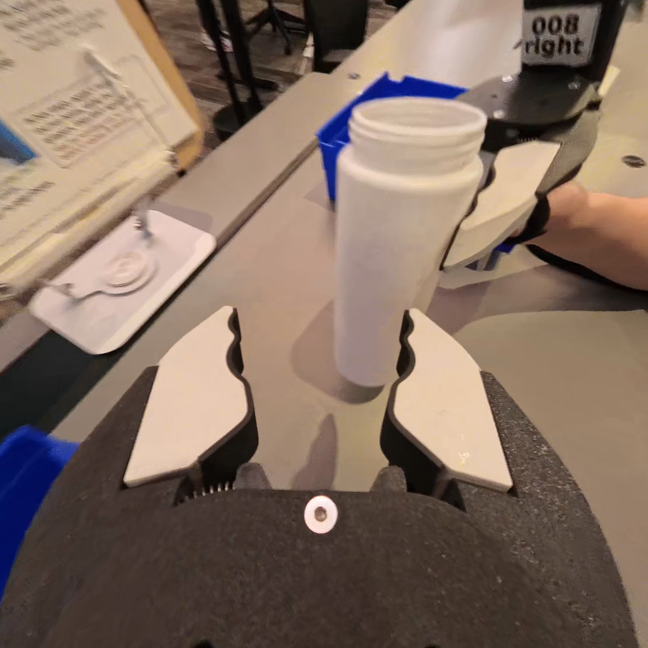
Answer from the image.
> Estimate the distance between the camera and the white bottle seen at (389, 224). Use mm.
135
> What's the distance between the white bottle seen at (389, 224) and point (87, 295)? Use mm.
437
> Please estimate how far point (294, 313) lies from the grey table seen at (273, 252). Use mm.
112
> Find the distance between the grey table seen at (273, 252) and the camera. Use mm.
409
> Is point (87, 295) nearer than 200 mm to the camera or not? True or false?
False
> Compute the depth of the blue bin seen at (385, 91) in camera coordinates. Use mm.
462
